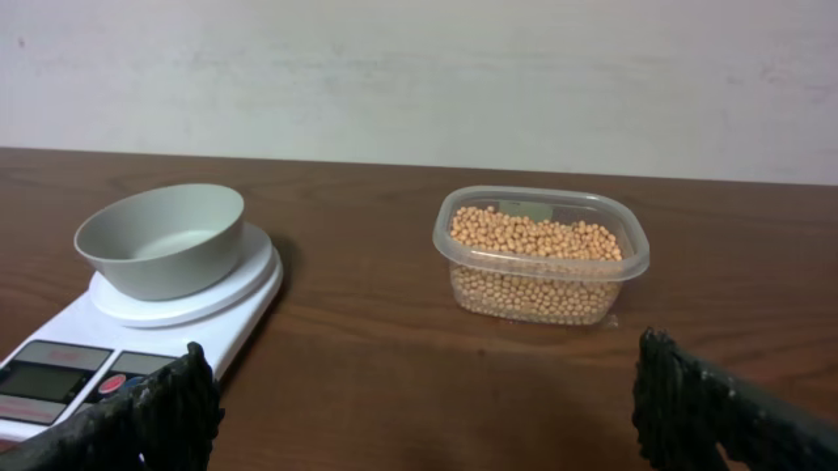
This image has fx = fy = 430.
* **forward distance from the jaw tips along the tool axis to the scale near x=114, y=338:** 17.3 centimeters
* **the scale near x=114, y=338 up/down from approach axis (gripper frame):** Down 12.5 centimeters
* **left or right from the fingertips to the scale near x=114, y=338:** Left
